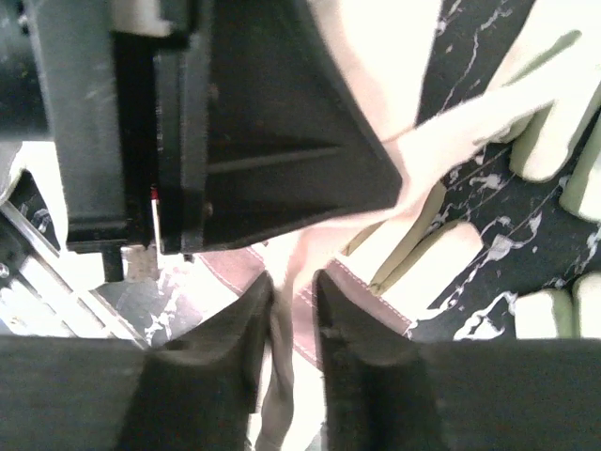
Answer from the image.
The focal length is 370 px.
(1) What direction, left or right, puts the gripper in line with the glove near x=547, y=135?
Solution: right
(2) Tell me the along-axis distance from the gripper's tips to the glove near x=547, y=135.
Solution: 128 mm
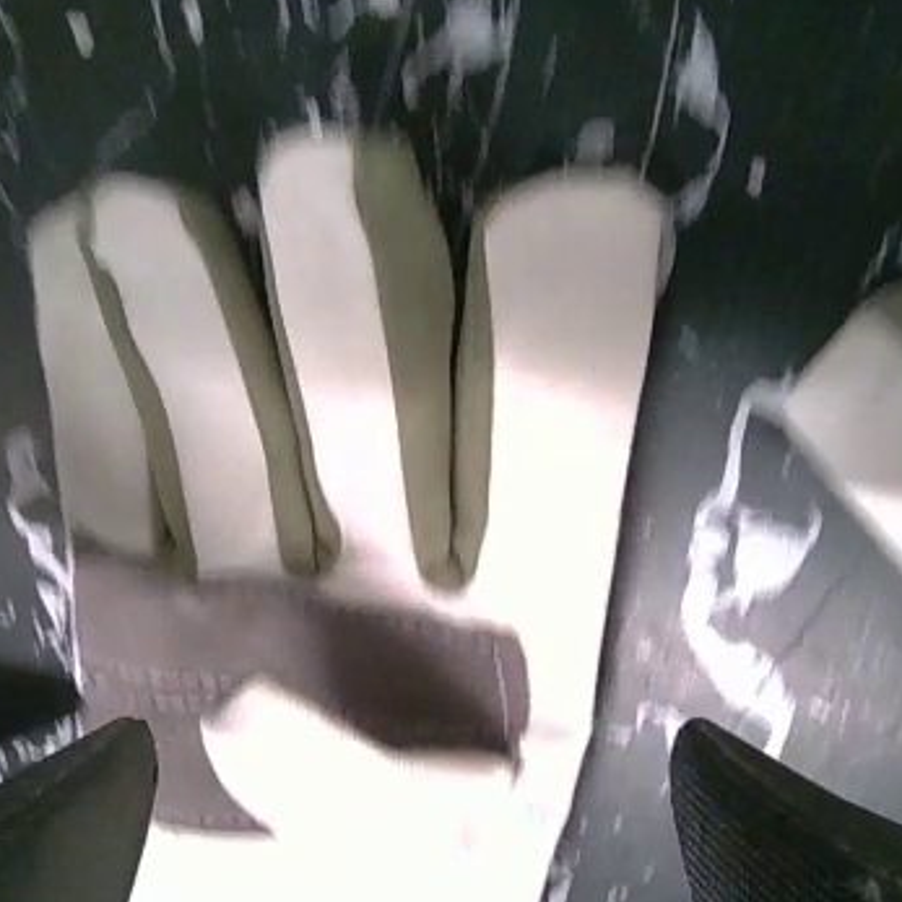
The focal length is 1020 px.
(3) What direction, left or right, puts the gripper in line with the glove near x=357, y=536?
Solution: left
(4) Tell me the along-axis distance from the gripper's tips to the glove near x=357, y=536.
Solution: 69 mm
